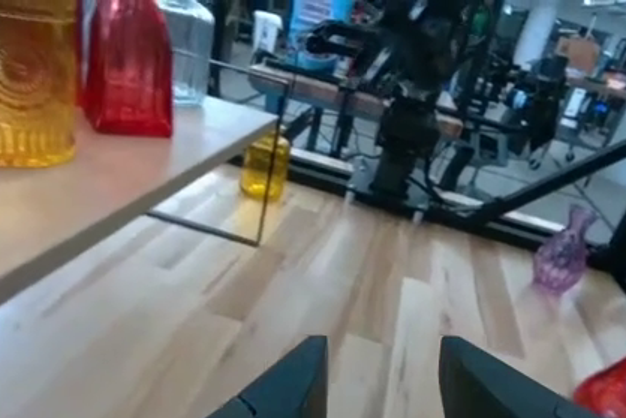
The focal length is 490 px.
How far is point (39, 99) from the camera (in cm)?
24.0
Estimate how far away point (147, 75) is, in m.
0.323
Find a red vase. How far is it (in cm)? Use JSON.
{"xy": [128, 95], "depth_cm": 32.1}
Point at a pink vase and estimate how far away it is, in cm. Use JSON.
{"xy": [560, 255], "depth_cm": 60.8}
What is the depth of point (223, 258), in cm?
51.0
